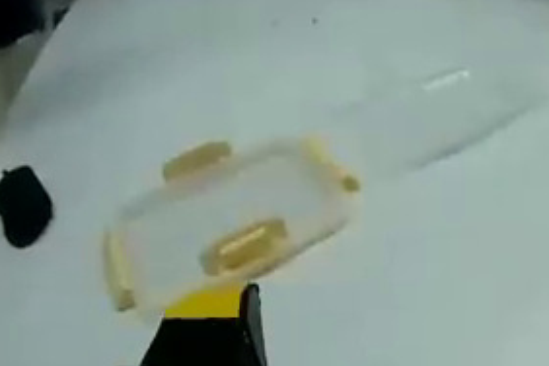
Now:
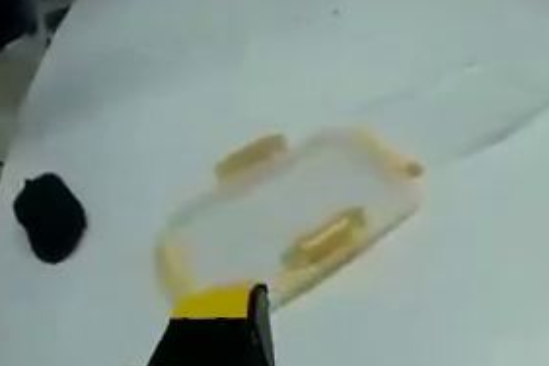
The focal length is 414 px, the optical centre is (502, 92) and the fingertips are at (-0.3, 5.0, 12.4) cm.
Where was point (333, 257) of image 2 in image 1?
[253, 265]
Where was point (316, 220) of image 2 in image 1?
[239, 228]
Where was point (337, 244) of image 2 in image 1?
[255, 253]
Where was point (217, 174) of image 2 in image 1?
[164, 174]
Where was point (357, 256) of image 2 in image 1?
[280, 264]
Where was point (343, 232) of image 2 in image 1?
[261, 242]
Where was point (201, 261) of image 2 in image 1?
[144, 255]
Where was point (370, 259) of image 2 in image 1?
[295, 267]
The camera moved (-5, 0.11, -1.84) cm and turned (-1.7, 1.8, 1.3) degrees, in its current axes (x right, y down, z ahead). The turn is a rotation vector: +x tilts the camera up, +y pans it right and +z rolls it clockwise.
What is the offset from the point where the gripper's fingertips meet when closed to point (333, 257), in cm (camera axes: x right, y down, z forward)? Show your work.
Same point in image 1: (253, 265)
Lens distortion: too large to triangulate
Estimated depth ≈ 21.8 cm
Right of the camera ≈ -10.1 cm
Down from the camera ≈ 9.9 cm
Offset = (right, down, depth) - fingertips = (-10.1, 9.9, 21.8) - (-0.3, 5.0, 12.4) = (-9.8, 4.9, 9.4) cm
Would the fingertips close on that exact spot? no
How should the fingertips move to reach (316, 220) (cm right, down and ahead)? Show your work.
Same point in image 1: (239, 228)
Lens distortion: too large to triangulate
Estimated depth ≈ 24.8 cm
Right of the camera ≈ -12.5 cm
Down from the camera ≈ 8.6 cm
Offset = (right, down, depth) - fingertips = (-12.5, 8.6, 24.8) - (-0.3, 5.0, 12.4) = (-12.2, 3.6, 12.4) cm
Would the fingertips close on that exact spot? no
